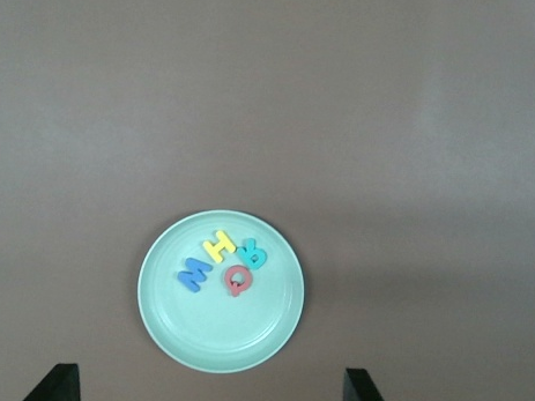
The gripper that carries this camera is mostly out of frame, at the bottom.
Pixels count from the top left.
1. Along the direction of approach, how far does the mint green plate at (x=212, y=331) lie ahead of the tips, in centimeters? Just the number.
39.0
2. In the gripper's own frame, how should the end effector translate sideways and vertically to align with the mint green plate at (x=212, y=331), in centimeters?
2.6 to the left, 11.0 down
